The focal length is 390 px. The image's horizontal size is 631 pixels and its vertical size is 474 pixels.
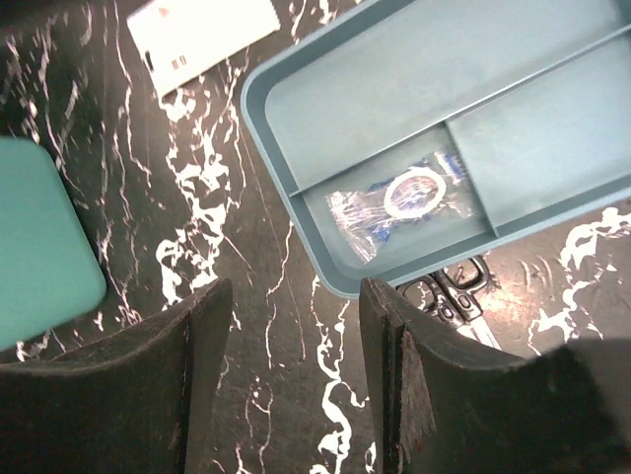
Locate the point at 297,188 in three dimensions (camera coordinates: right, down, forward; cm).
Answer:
(-1.3, -3.6, 26.7)

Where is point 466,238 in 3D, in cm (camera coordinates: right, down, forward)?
(9.6, -0.1, 24.8)

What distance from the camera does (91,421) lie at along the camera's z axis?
5.4cm

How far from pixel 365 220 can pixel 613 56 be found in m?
0.165

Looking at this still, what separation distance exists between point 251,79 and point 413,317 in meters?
0.192

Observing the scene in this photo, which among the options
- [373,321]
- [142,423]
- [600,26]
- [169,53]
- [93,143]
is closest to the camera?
[142,423]

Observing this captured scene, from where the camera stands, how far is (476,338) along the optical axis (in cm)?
25.6

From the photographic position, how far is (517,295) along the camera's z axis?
24.7 cm

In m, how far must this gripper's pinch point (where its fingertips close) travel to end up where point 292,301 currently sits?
0.141

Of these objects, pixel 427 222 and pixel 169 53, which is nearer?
pixel 427 222

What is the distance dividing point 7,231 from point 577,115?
36.9 centimetres

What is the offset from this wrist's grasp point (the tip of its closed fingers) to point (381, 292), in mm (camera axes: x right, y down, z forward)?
(28, -1, -28)

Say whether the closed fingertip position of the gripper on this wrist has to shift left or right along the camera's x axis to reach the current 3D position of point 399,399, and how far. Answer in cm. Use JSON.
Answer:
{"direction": "right", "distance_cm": 2.7}

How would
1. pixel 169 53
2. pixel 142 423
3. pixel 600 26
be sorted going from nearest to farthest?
pixel 142 423
pixel 600 26
pixel 169 53

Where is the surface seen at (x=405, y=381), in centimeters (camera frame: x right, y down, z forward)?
(1.9, 3.0, 8.2)

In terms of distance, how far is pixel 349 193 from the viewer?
10.20 inches

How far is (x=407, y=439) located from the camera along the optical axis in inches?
3.18

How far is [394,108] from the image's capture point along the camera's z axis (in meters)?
0.244

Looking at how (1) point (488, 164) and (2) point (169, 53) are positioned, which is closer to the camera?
(1) point (488, 164)

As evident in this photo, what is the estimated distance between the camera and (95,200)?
0.316 metres

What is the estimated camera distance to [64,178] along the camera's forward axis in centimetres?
31.9

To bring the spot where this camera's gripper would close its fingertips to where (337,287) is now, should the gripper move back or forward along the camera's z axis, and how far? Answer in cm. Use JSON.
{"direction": "forward", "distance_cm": 11.5}

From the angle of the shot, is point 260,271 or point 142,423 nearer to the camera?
point 142,423

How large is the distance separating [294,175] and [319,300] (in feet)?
0.299

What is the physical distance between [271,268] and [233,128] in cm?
10.3

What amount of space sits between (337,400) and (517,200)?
0.619ft

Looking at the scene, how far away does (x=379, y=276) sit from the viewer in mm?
265
